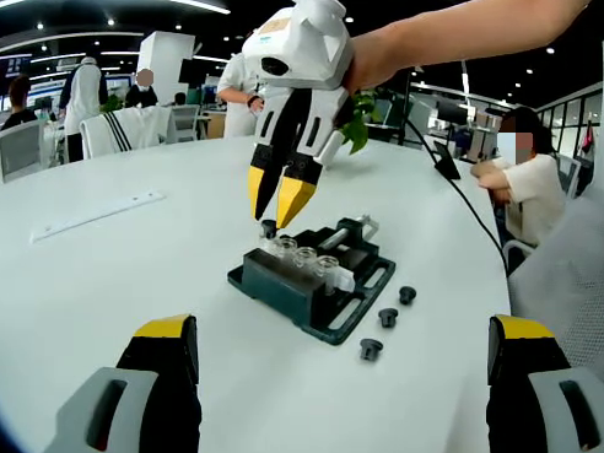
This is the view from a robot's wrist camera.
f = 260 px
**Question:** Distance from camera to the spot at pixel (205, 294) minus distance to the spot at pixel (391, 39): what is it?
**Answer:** About 57 mm further away.

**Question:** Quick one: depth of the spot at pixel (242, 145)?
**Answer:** It's roughly 1055 mm from the lens.

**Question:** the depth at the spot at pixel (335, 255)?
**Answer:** About 286 mm.

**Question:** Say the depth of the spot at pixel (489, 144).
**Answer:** Maybe 4039 mm.

